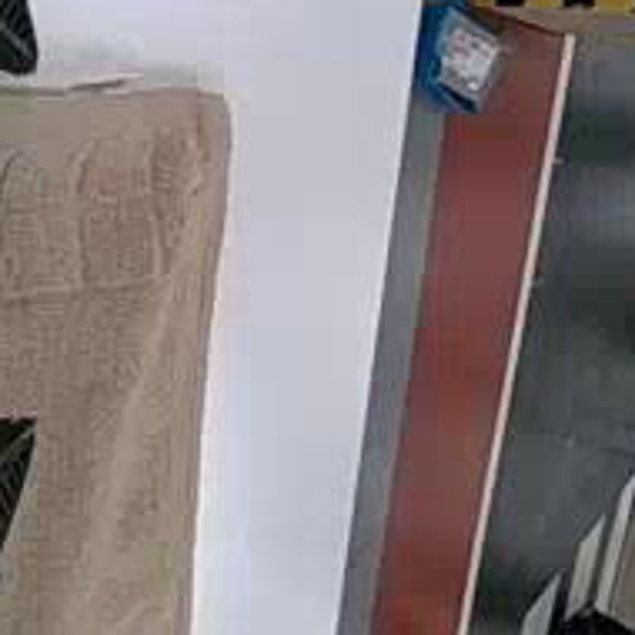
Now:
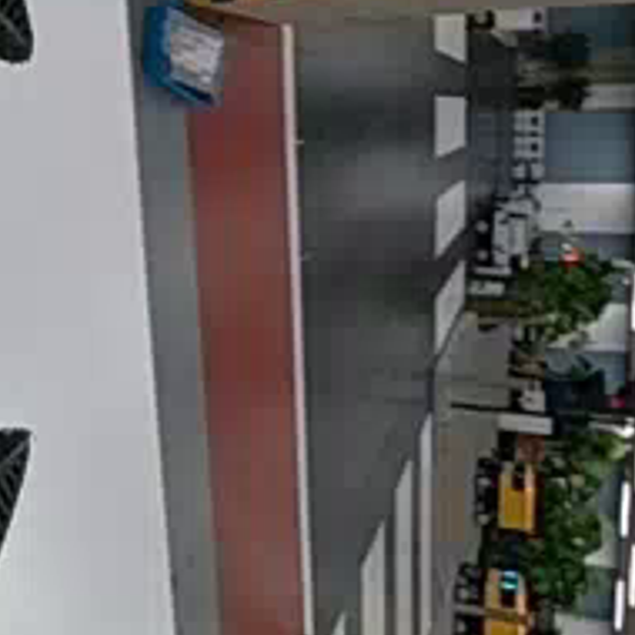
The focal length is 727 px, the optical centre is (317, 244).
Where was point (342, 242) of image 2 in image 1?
[581, 272]
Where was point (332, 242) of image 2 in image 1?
[570, 270]
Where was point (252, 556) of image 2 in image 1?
[416, 573]
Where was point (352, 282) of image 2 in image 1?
[582, 316]
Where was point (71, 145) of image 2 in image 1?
[328, 213]
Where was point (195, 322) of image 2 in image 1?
[410, 329]
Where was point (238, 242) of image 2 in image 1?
[471, 255]
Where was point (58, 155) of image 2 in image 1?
[311, 225]
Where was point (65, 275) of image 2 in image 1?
[291, 360]
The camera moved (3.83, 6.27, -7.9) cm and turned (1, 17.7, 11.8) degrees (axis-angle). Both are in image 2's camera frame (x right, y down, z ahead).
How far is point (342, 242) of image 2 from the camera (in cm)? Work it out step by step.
Match in image 1: (581, 272)
Lens distortion: small
Without the rotation = (581, 272) rotated by (-1, -17.7, -11.8) degrees = (349, 254)
Parallax in y = 254 - 242 = 12 px
Pixels from centre = 254 - 244 = 10 px
Depth = (focal length * move down - pixels from centre * move ahead) / parallax = (727 * 6.27 - 10 * (-7.9)) / 12 = (4558.29 - (-79)) / 12 = 4637.29 / 12 = 386.4 cm
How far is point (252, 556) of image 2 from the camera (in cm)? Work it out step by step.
Match in image 1: (416, 573)
Lens distortion: small
Without the rotation = (416, 573) rotated by (-1, -17.7, -11.8) degrees = (258, 581)
Parallax in y = 581 - 556 = 25 px
Pixels from centre = 581 - 244 = 337 px
Depth = (focal length * move down - pixels from centre * move ahead) / parallax = (727 * 6.27 - 337 * (-7.9)) / 25 = (4558.29 - (-2662.3)) / 25 = 7220.59 / 25 = 288.8 cm
